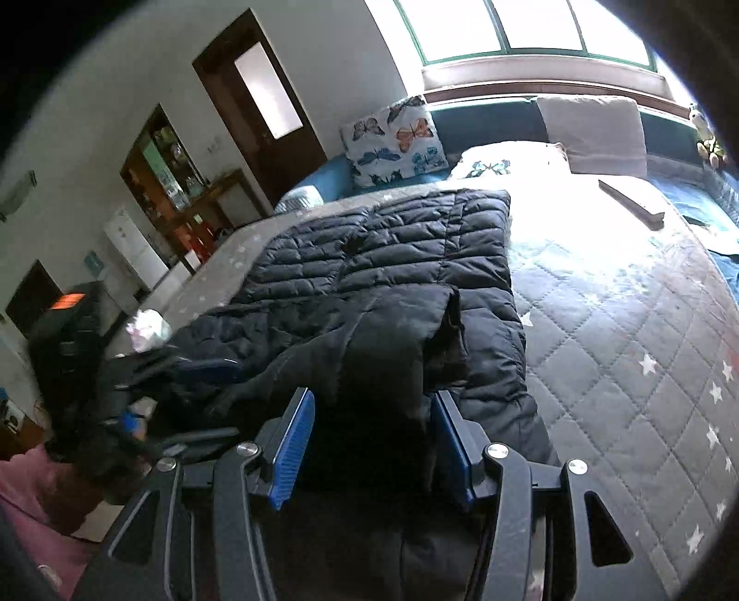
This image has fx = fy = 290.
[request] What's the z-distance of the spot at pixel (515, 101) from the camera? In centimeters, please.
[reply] I'd say 106.4 centimeters.
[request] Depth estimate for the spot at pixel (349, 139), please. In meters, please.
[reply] It's 1.570 meters away.
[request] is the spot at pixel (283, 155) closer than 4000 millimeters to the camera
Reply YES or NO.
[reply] YES
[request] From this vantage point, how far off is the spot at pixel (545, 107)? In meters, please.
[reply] Around 0.978 meters.
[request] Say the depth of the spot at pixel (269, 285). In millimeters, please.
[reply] Approximately 403 millimeters.
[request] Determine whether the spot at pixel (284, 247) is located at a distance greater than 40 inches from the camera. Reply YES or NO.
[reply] NO
